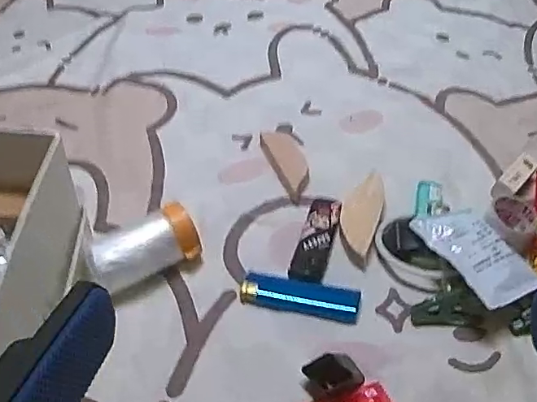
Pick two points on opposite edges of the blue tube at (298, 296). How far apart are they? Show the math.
True size ≈ 8.6 cm
Endpoints: (239, 285), (360, 308)
Size in pixels = √((360 - 239)² + (308 - 285)²) = 123 px
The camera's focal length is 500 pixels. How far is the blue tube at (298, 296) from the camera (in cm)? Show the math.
Depth = focal length · true size / size in pixels = 500 · 8.6 / 123 = 35.0 cm
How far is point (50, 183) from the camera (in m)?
0.279
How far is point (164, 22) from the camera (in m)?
0.663
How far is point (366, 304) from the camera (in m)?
0.340
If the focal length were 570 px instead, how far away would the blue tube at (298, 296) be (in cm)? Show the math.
Depth = focal length · true size / size in pixels = 570 · 8.6 / 123 = 39.9 cm
